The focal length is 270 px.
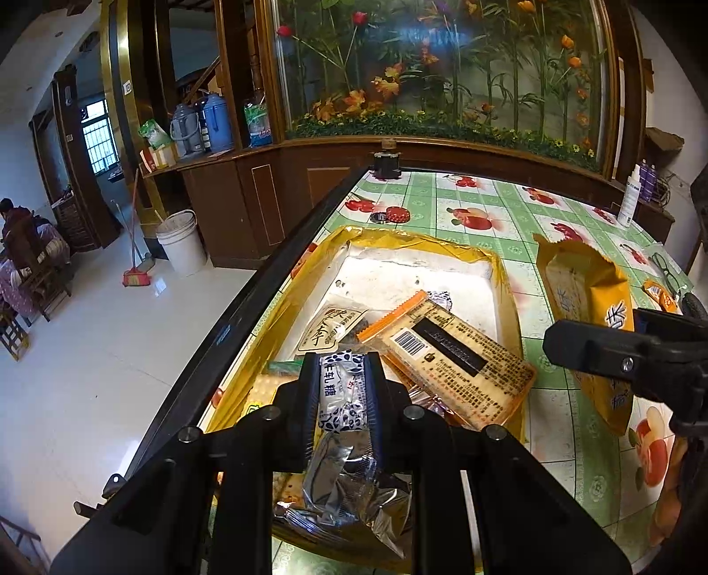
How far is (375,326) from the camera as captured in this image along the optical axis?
203 mm

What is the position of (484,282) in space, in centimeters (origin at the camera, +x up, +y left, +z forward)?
(0.8, -16.1, 27.5)

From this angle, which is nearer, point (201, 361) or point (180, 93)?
point (201, 361)

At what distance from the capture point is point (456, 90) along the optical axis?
0.939m

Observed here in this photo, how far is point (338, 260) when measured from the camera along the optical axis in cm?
30.5

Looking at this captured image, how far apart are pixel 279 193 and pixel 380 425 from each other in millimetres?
1504

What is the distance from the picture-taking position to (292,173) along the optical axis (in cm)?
133.9

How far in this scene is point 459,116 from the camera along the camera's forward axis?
3.328 ft

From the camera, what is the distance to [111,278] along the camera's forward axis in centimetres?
181.4

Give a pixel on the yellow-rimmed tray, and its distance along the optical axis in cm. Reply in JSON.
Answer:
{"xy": [503, 288], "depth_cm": 22.7}

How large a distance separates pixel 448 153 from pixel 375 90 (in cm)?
45.2

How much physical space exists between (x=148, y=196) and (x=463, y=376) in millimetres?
2207

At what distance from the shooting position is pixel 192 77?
4.208 feet

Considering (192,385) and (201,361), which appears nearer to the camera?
(192,385)

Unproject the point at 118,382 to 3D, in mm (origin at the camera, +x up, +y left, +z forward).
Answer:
(-491, 1179, 1029)

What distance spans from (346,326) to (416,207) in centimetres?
32.5

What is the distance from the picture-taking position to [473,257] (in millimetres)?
275

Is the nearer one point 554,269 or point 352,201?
point 554,269

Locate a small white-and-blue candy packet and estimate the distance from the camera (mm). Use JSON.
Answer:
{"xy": [340, 391], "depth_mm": 103}

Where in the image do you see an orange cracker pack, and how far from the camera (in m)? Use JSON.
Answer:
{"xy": [452, 357], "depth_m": 0.159}
